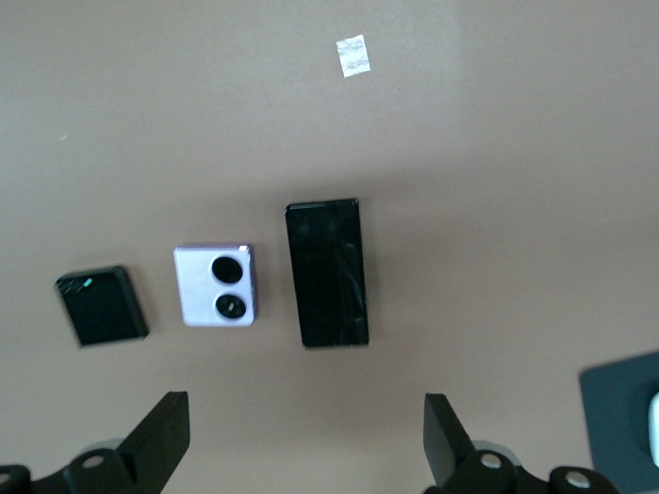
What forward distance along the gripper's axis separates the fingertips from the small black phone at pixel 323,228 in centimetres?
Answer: 22.5 centimetres
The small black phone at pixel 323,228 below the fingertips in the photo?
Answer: no
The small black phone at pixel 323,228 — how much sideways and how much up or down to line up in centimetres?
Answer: right by 0.1 centimetres / up by 6.4 centimetres
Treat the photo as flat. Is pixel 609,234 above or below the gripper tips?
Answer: above
